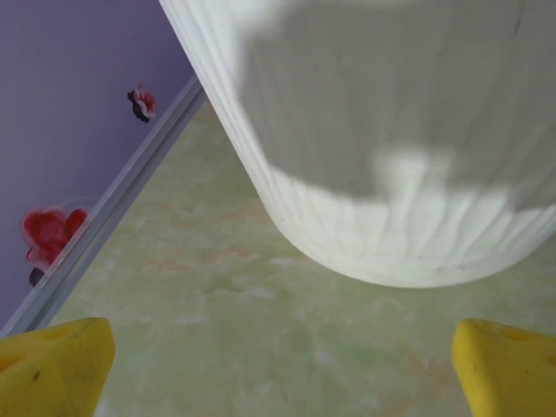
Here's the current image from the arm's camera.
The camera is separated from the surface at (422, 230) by 144 mm.
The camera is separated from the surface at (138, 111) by 393 mm.
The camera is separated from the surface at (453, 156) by 107 mm.
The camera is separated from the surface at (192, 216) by 269 mm.
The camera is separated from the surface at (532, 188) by 118 mm.
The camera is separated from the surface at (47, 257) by 322 mm.
